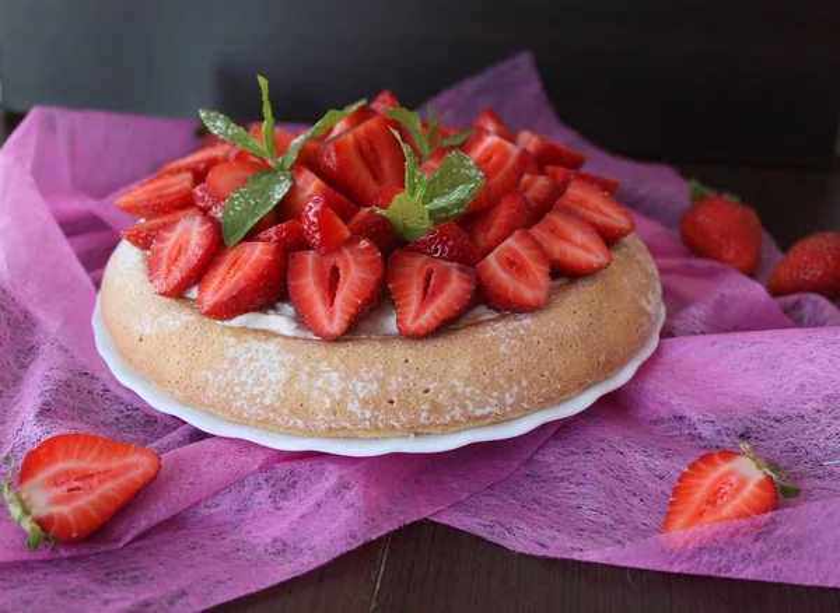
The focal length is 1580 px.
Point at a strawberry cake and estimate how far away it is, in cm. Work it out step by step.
Location: (378, 275)
Opposite edges: (105, 275), (655, 275)
Size in the image = 655 − 105 = 550 px
True size ≈ 23.8 cm
Distance from the camera = focal length × true size / size in the image = 1580 × 23.8 / 550 = 68.4 cm
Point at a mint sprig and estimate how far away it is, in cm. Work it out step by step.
Location: (269, 178)
Opposite edges: (224, 242), (361, 100)
Size in the image = √((361 − 224)² + (242 − 100)²) = 197 px
True size ≈ 8.8 cm
Distance from the camera = focal length × true size / size in the image = 1580 × 8.8 / 197 = 70.6 cm
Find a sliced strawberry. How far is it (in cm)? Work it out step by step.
Location: (724, 490)
Opposite edges: (668, 505), (777, 475)
Size in the image = √((777 − 668)² + (505 − 475)²) = 113 px
True size ≈ 4.5 cm
Distance from the camera = focal length × true size / size in the image = 1580 × 4.5 / 113 = 62.9 cm
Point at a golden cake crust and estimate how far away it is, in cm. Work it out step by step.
Location: (387, 361)
Opposite edges: (130, 361), (639, 349)
Size in the image = √((639 − 130)² + (361 − 349)²) = 509 px
True size ≈ 21.4 cm
Distance from the camera = focal length × true size / size in the image = 1580 × 21.4 / 509 = 66.4 cm
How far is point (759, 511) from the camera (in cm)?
61.5
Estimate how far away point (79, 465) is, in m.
0.622
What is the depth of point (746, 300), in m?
0.778
